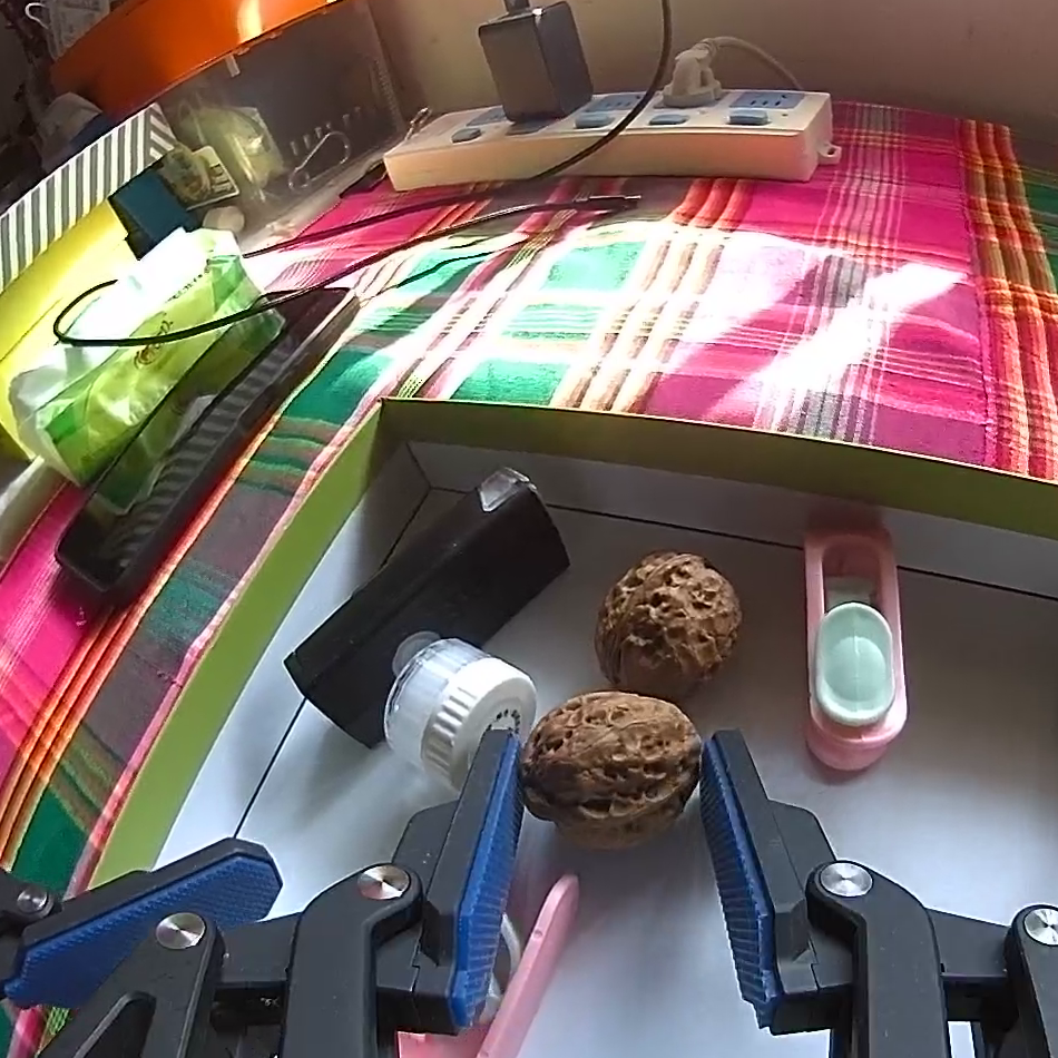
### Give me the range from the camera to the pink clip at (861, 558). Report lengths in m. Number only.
0.125

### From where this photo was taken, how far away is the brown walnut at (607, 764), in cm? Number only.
10.7

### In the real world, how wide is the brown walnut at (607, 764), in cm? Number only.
3.0

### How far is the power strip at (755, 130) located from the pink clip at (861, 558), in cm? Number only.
23.6

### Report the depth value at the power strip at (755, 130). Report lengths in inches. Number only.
10.0

